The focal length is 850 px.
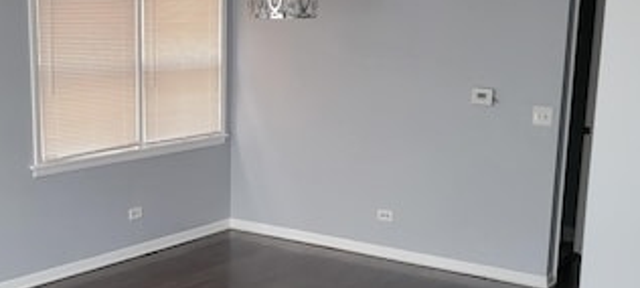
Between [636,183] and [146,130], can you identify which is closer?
[636,183]

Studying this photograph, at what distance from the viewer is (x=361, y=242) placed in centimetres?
627

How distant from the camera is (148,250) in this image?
602 centimetres

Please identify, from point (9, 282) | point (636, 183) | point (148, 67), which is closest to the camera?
point (636, 183)

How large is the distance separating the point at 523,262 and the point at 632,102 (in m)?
3.00

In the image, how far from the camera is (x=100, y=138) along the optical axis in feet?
18.2

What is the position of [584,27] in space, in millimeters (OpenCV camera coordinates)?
(1836, -812, 6344)

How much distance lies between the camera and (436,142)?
5.87 m

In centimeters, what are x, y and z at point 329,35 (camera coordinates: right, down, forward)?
(5, -77, 617)

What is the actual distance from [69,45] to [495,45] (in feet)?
8.77

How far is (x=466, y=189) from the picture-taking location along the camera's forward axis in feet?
19.0

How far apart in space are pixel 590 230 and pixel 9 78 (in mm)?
3382

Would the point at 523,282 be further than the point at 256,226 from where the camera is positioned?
No

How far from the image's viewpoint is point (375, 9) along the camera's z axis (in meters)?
5.97

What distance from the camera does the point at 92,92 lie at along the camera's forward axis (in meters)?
5.43

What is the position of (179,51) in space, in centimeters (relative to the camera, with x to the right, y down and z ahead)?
(-102, -67, 615)

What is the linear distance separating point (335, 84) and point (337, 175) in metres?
0.66

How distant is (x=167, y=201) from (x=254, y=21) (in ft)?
4.98

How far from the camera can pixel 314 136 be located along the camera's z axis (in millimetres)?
6343

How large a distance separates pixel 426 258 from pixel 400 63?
4.43 ft

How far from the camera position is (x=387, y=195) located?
6.10 metres

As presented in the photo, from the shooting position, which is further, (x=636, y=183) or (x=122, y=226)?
(x=122, y=226)

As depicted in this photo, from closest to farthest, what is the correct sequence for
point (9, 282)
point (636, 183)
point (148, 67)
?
point (636, 183) → point (9, 282) → point (148, 67)
